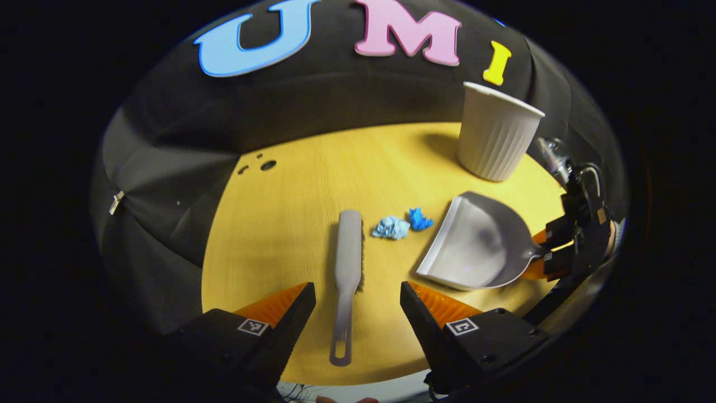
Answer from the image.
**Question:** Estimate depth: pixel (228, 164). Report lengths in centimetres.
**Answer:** 50.5 cm

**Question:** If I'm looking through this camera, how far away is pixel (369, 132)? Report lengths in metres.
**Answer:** 0.560 m

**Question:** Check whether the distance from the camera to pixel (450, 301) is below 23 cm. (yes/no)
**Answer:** yes

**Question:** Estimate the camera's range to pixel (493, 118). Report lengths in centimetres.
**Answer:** 26.0 cm

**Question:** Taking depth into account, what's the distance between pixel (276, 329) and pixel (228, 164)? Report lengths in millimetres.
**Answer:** 652 mm

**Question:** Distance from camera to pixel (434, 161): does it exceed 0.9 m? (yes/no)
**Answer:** no

